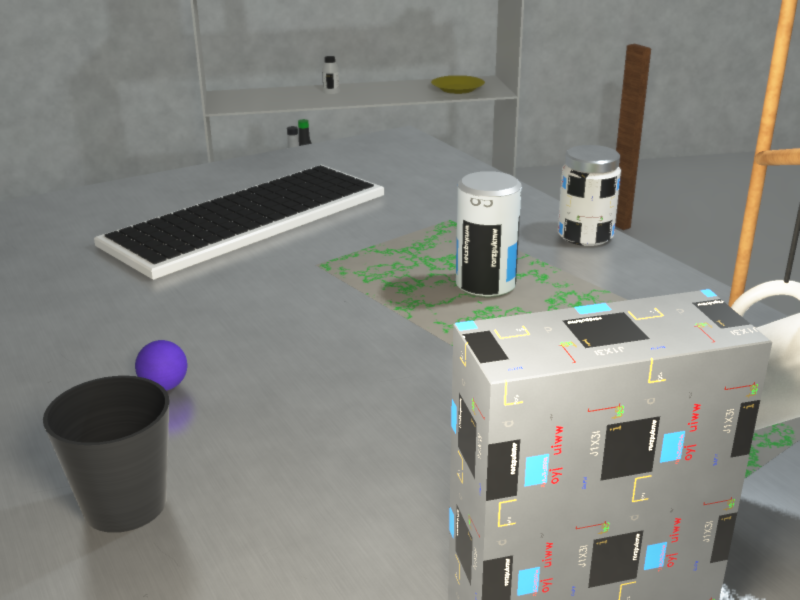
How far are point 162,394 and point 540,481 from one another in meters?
0.313

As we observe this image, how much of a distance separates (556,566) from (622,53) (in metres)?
3.417

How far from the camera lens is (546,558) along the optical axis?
52.4 centimetres

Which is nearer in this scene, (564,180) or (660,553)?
(660,553)

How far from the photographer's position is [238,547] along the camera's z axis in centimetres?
66.5

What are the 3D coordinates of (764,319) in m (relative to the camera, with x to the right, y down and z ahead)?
(0.372, 0.020, 0.951)

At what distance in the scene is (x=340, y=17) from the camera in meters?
3.414

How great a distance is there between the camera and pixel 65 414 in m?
0.683

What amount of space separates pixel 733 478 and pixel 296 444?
1.203ft

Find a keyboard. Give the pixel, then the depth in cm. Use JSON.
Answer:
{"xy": [235, 220], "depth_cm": 115.0}

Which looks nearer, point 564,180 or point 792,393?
point 792,393

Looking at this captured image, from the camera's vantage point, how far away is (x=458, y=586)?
57.6cm

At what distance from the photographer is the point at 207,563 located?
2.137 ft

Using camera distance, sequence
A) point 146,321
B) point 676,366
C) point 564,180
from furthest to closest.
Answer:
point 564,180 → point 146,321 → point 676,366

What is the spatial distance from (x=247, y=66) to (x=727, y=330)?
10.345 feet

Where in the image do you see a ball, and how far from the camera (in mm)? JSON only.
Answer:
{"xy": [162, 363], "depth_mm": 818}

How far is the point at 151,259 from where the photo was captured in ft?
3.454

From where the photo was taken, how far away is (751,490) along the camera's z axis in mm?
715

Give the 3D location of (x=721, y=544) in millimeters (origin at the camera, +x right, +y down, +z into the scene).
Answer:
(192, 146, 556)
